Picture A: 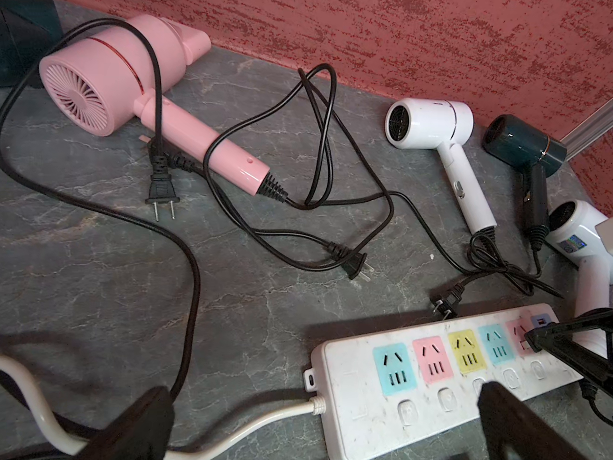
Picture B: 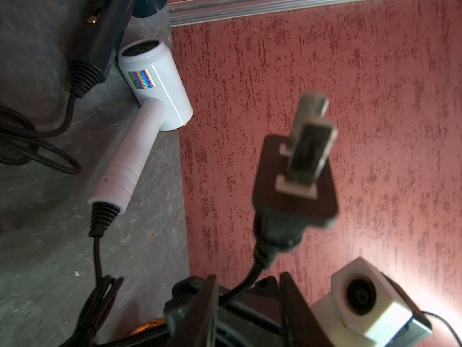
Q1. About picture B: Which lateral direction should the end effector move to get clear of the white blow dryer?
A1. Right.

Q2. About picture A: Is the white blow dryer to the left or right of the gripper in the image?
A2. Right.

